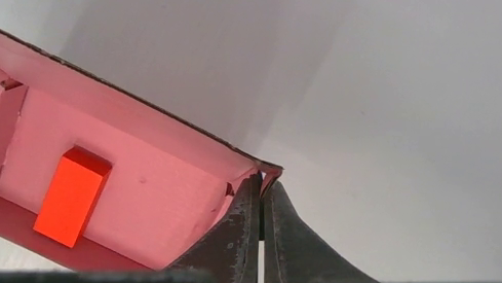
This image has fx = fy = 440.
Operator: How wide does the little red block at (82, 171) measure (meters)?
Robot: Probably around 0.026m.
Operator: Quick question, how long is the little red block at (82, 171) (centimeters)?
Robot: 5.2cm, roughly.
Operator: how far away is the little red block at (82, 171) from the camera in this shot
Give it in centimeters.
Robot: Roughly 24.0cm from the viewpoint.
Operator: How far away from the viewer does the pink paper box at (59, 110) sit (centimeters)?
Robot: The depth is 24.7cm.
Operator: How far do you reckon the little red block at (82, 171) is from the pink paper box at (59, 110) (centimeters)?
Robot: roughly 3.8cm
